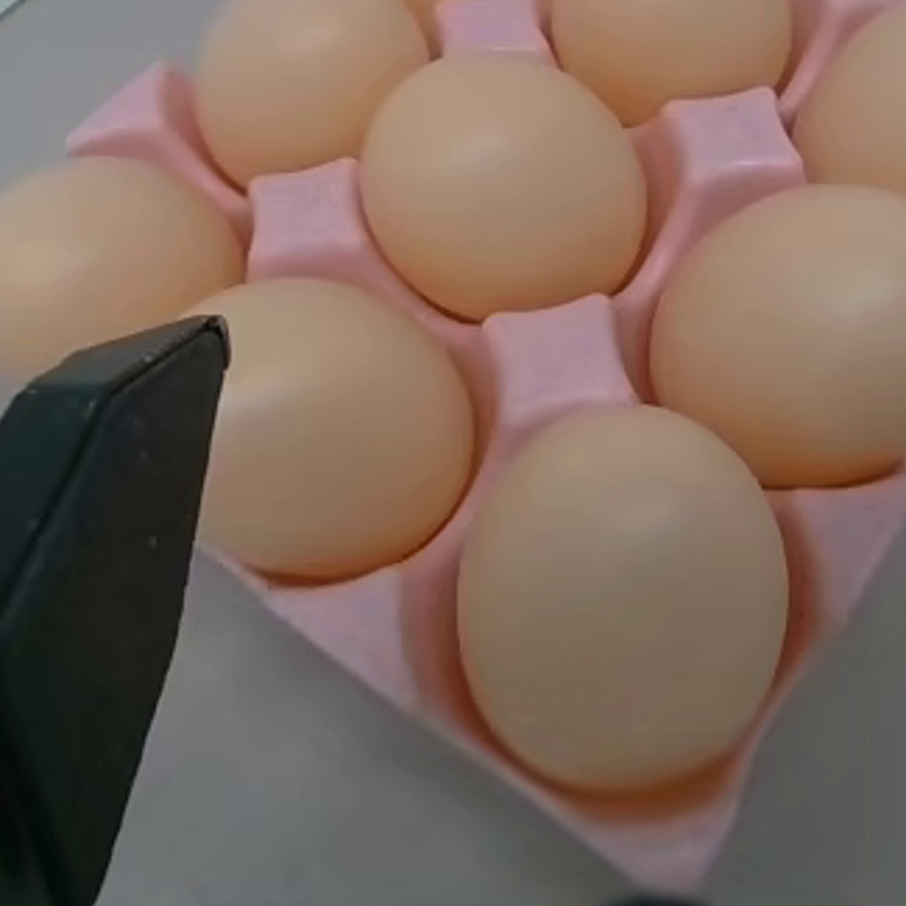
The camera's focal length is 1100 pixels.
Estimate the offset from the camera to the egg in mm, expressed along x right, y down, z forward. (14, 27, 114)
